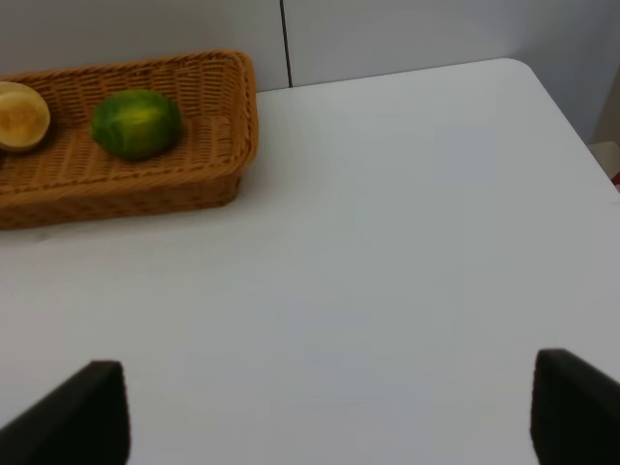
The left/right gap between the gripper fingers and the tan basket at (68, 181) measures 19.5 centimeters left.
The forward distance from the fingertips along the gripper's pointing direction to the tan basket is 38.1 centimeters.
